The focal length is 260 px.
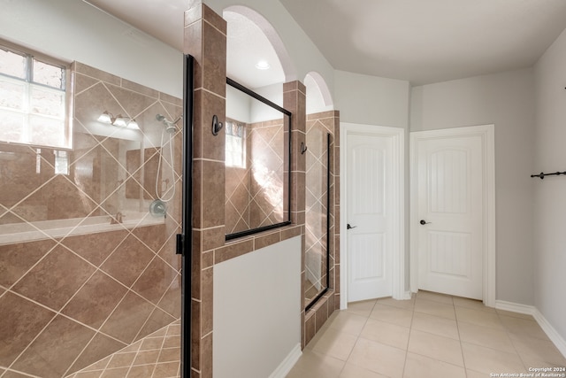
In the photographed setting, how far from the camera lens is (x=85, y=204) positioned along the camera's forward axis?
1799 mm

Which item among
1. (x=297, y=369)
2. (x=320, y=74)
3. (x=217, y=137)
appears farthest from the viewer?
(x=320, y=74)

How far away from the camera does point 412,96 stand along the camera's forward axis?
3.30 meters

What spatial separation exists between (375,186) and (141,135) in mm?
2463

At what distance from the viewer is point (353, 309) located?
285 cm

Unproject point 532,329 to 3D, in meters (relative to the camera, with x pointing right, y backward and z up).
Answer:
(2.31, -2.43, -1.30)

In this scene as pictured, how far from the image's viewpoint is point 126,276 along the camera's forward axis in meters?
2.02

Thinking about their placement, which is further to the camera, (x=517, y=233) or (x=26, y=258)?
(x=517, y=233)

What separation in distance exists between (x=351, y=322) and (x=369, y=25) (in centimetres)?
266

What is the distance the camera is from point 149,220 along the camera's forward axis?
2.06 m

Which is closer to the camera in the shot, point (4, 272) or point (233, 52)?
point (4, 272)

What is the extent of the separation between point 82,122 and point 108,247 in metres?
0.89

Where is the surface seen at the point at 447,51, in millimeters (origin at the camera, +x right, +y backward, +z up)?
(1569, -2498, 1304)

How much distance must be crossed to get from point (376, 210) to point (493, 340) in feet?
5.00

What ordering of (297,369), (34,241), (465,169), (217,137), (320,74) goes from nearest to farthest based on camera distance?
(217,137) < (34,241) < (297,369) < (320,74) < (465,169)

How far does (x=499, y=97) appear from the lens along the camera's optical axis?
2.88m

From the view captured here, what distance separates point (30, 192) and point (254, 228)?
1335mm

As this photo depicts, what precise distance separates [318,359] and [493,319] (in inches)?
76.6

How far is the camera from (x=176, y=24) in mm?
2008

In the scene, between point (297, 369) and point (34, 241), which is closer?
point (34, 241)

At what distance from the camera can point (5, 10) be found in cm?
146

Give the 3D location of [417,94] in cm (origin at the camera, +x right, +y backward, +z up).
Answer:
(169, -328, 118)

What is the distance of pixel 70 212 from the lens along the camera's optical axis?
68.1 inches
